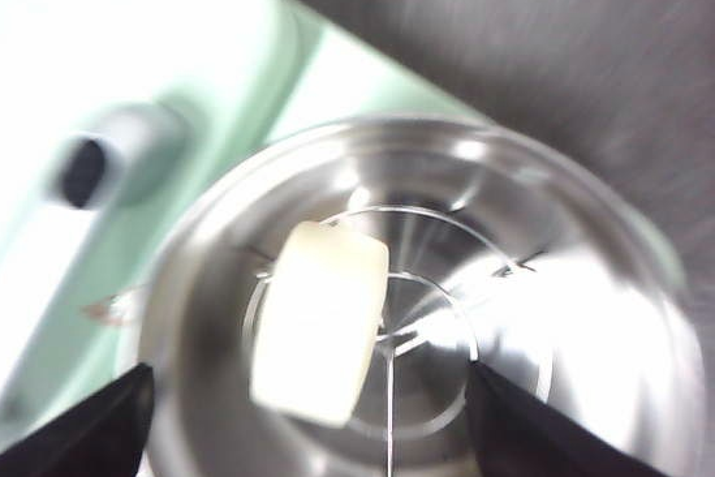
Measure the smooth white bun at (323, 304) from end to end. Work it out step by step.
Physical size: about 6.3 cm
Edge pixels: (291, 415), (346, 226)
Size in pixels = sqrt((346 - 291)^2 + (415 - 226)^2) = 197 px
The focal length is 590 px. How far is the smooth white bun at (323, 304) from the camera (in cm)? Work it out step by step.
Distance = focal length * physical size / size in pixels = 590 * 6.3 / 197 = 18.9 cm
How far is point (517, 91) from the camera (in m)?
0.29
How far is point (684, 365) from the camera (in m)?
0.14
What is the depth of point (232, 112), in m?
0.21
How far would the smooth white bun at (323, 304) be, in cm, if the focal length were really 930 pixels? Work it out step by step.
Distance = focal length * physical size / size in pixels = 930 * 6.3 / 197 = 29.7 cm
